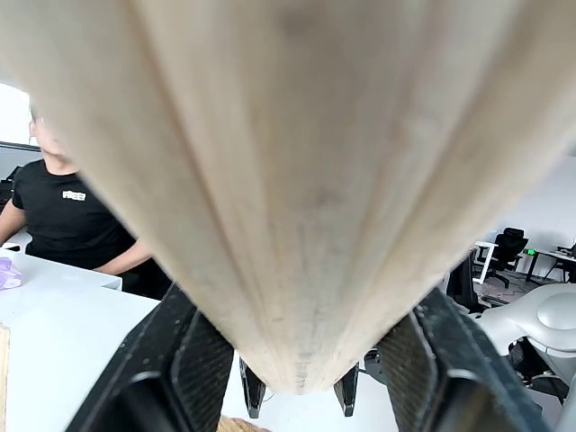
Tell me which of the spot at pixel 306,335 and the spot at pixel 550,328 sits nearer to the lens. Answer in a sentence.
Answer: Between the spot at pixel 306,335 and the spot at pixel 550,328, the lens is nearest to the spot at pixel 306,335.
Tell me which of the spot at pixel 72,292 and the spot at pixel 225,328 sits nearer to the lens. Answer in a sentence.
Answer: Between the spot at pixel 72,292 and the spot at pixel 225,328, the lens is nearest to the spot at pixel 225,328.
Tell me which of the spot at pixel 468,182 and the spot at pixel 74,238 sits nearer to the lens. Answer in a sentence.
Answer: Between the spot at pixel 468,182 and the spot at pixel 74,238, the lens is nearest to the spot at pixel 468,182.
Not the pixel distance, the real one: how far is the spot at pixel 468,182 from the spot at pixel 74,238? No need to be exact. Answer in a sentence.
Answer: The straight-line distance between the spot at pixel 468,182 and the spot at pixel 74,238 is 45 in.
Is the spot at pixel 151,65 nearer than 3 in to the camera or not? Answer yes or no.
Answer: yes
